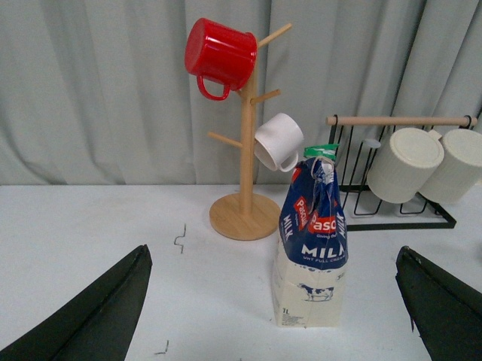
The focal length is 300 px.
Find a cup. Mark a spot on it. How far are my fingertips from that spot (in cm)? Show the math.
Where the fingertips would meet: at (267, 248), depth ~ 10.2 cm
Cup: at (279, 138), depth ~ 44.8 cm
Forward = object depth - fingertip depth = 44.8 - 10.2 = 34.6 cm
Right of the fingertips ~ 4.7 cm
Down from the fingertips ~ -9.1 cm
Total distance = sqrt(forward**2 + right**2 + down**2) = sqrt(34.6**2 + 4.7**2 + (-9.1)**2) = 36.1 cm
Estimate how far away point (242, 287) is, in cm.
39.8
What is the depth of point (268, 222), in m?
0.496
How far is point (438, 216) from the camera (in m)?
0.528
